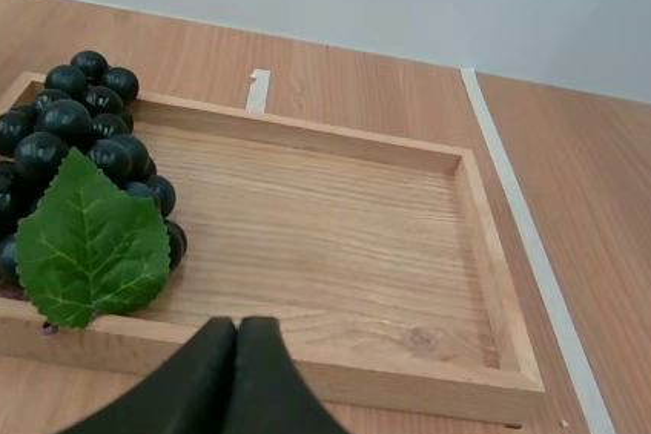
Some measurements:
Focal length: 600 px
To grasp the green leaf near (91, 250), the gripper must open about 5.4 centimeters.
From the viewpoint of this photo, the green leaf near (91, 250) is 21.3 centimeters away.
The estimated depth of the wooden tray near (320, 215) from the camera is 30.8 centimeters.
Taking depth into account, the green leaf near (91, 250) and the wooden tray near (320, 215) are 12.7 centimeters apart.
